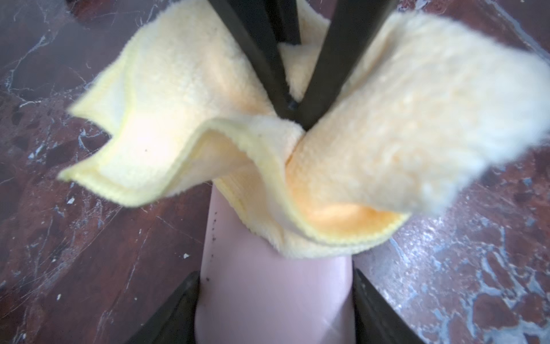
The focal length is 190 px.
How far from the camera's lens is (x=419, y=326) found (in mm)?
95

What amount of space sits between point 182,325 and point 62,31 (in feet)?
1.101

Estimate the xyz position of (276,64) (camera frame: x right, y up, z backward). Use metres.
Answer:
(0.001, 0.037, -0.071)

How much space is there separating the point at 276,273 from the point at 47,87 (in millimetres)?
296

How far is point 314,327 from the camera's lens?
0.246 ft

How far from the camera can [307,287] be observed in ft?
0.254

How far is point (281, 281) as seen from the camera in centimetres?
7.8

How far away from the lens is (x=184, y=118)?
0.249 ft

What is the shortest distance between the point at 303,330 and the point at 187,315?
0.047 meters

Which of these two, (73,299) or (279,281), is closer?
(279,281)

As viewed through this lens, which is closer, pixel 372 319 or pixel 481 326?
pixel 372 319

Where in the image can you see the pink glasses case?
(273,297)

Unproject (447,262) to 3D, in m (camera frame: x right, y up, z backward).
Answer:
(0.090, -0.044, -0.100)

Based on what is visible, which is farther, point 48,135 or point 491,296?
point 48,135

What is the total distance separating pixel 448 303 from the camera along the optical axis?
0.095 metres

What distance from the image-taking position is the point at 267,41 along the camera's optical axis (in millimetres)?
66

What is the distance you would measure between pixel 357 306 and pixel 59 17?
15.95 inches

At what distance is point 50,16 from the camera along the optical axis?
240 mm
